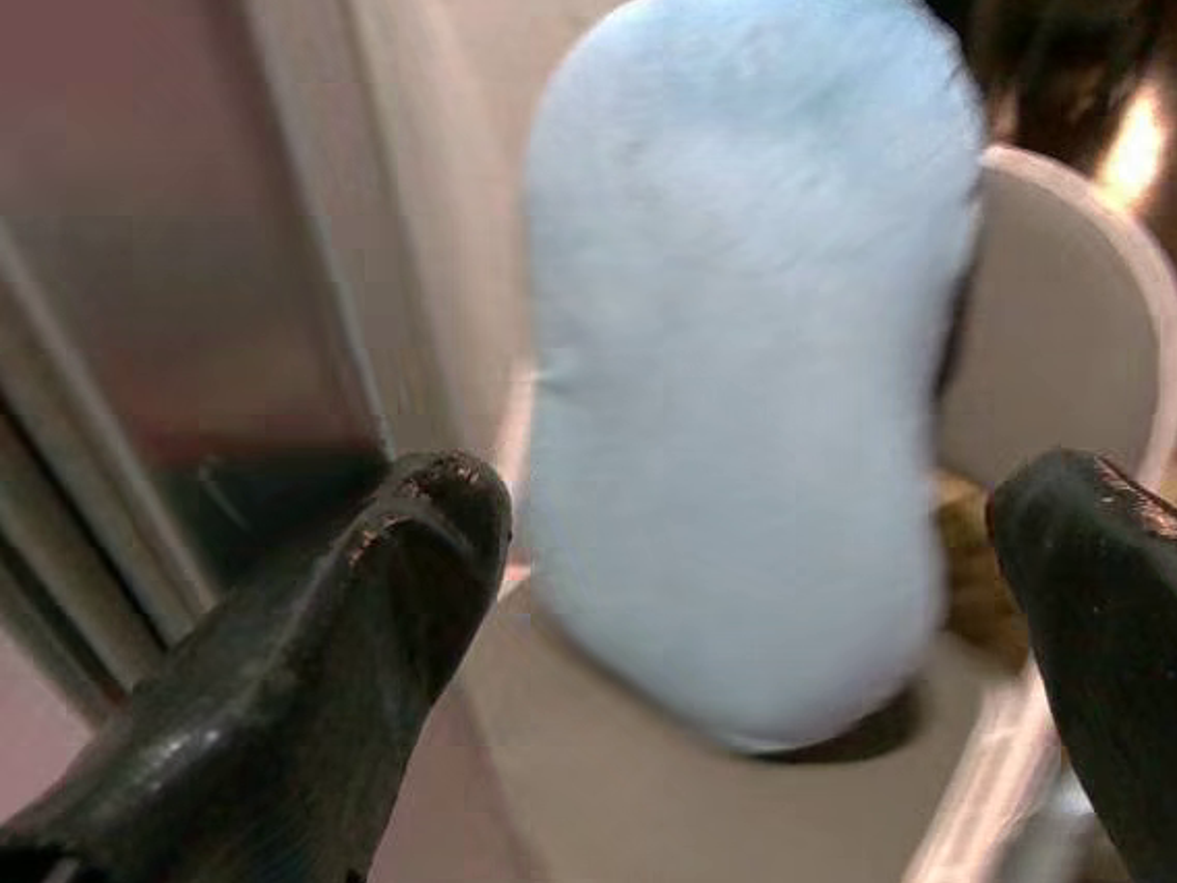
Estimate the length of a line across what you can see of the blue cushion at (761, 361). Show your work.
Real span ≈ 23.7 cm
Edges: (535, 361), (941, 361)
Apparent span = 941 - 535 = 406 px
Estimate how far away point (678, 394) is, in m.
0.465
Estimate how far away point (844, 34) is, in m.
0.398
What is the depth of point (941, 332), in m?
0.429
